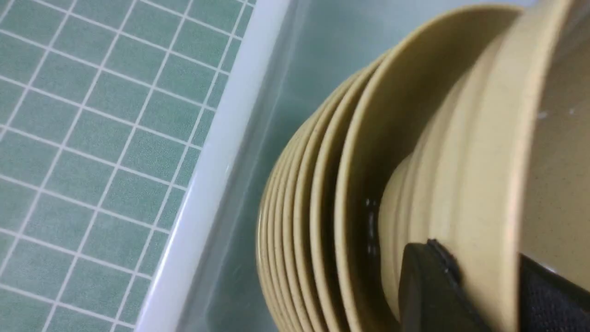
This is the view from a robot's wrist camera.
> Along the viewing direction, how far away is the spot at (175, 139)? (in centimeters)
Maybe 37.6 centimeters.
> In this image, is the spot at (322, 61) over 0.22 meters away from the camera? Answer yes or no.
Yes.
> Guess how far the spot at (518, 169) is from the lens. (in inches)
The depth is 3.6 inches.
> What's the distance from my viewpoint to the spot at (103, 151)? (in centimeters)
Close to 36.6 centimeters.
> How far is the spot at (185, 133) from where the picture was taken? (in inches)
The spot at (185, 133) sits about 14.9 inches away.
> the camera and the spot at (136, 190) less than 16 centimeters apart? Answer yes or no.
No.
